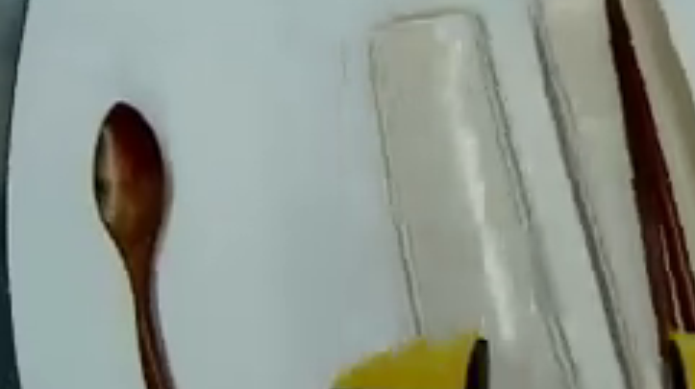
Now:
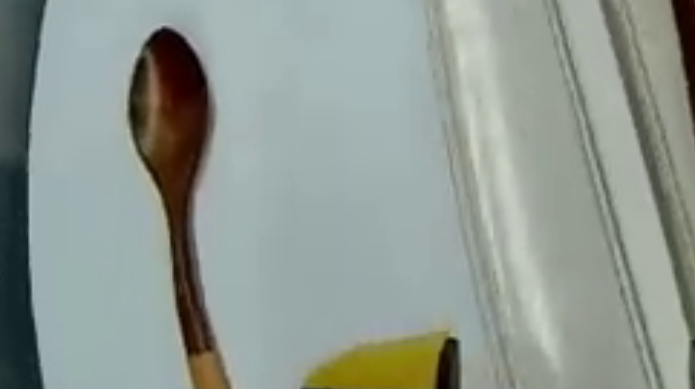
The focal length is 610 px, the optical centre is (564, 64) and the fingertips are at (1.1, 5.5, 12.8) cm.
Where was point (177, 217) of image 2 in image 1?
[140, 286]
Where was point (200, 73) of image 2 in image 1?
[156, 148]
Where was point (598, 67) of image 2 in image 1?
[538, 145]
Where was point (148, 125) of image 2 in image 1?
[110, 197]
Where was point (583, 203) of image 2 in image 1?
[524, 282]
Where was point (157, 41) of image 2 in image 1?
[114, 117]
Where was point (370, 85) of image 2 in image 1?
[315, 158]
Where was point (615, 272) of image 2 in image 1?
[555, 353]
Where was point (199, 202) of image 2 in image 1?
[159, 271]
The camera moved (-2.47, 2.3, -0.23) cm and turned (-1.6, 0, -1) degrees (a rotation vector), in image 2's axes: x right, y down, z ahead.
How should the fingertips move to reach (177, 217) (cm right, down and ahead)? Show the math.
In image 1: (140, 286)
Lens distortion: too large to triangulate
Estimated depth ~ 19.3 cm
Right of the camera ~ -14.8 cm
Down from the camera ~ 5.9 cm
Offset = (right, down, depth) - fingertips = (-14.8, 5.9, 19.3) - (1.1, 5.5, 12.8) = (-15.9, 0.4, 6.5) cm
If I closed now, would that point be between the fingertips? no
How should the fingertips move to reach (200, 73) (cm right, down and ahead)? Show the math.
In image 1: (156, 148)
Lens distortion: too large to triangulate
Estimated depth ~ 21.7 cm
Right of the camera ~ -14.9 cm
Down from the camera ~ 0.4 cm
Offset = (right, down, depth) - fingertips = (-14.9, 0.4, 21.7) - (1.1, 5.5, 12.8) = (-16.0, -5.1, 8.9) cm
If I closed now, would that point be between the fingertips? no
